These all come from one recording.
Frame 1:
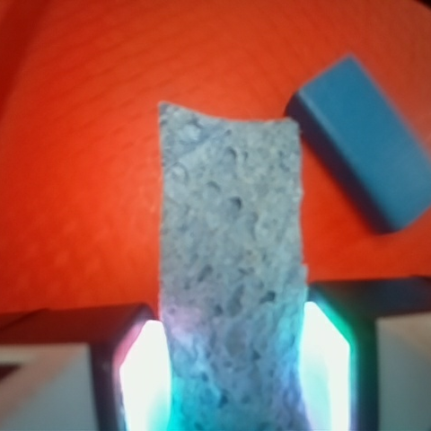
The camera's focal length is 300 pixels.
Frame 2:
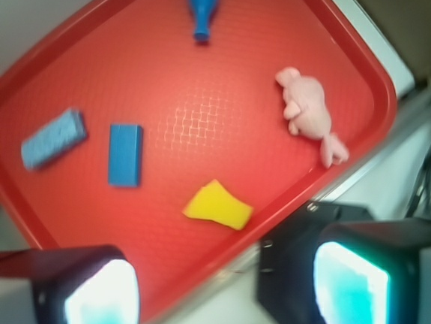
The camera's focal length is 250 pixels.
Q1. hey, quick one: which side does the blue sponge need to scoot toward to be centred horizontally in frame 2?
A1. right

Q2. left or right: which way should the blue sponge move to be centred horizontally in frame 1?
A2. left

